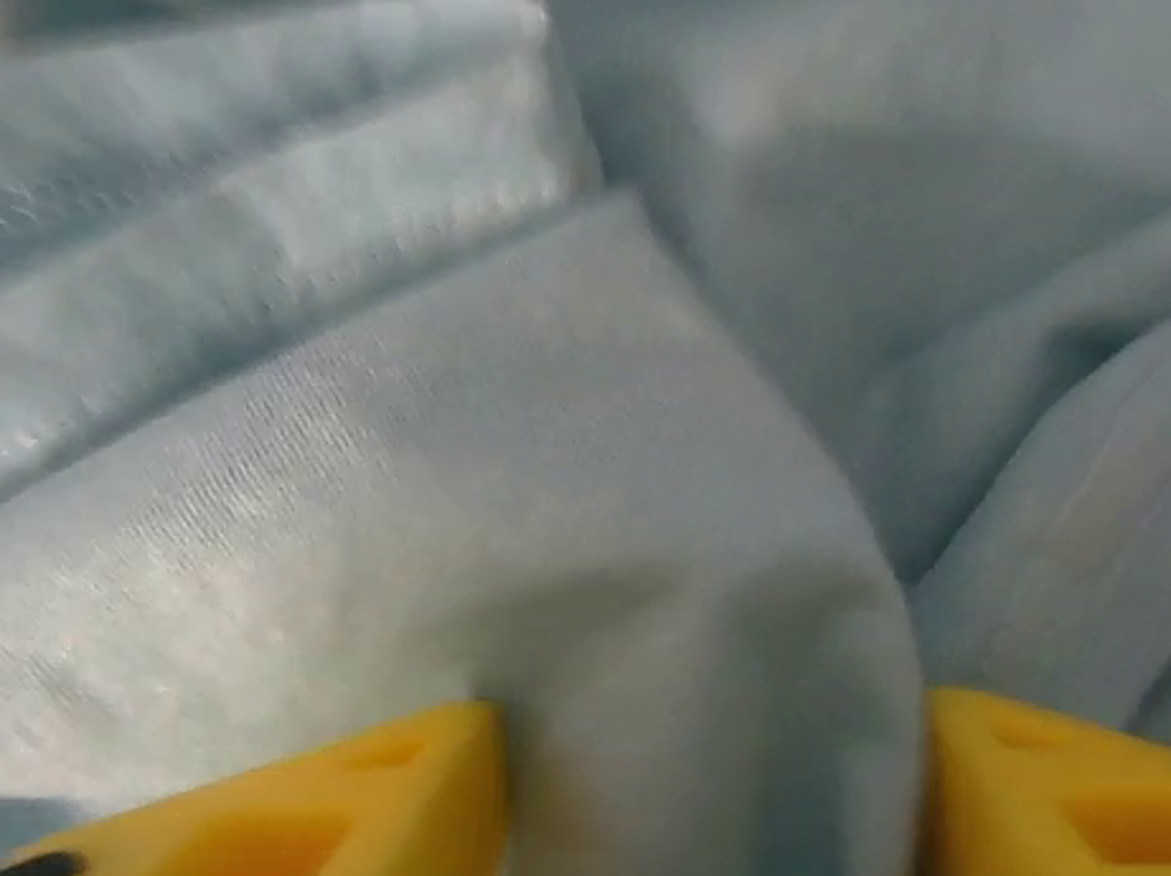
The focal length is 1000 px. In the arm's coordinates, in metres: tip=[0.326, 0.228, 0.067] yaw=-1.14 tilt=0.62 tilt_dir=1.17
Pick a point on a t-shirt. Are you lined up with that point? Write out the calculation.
T-shirt: at (692, 595)
Spot straight below the gripper: (705, 742)
Offset right in the picture ~ 0.003 m
Offset up in the picture ~ 0.016 m
Picture right, in the arm's axes = (cos(yaw), sin(yaw)) = (cos(-1.14), sin(-1.14)) = (0.418, -0.909)
Picture up, in the arm's axes = (-sin(yaw), cos(yaw)) = (0.909, 0.418)
Move = offset right * picture right + offset up * picture up = 0.003 * (0.418, -0.909) + 0.016 * (0.909, 0.418) = (0.016, 0.004) m
Target = tip + move = (0.326, 0.228) + (0.016, 0.004) = (0.342, 0.232) m
Length of the move = sqrt(0.016**2 + 0.004**2) = 0.016 m
Lined up (within 0.02 m)? 0.016 < 0.02, so yes
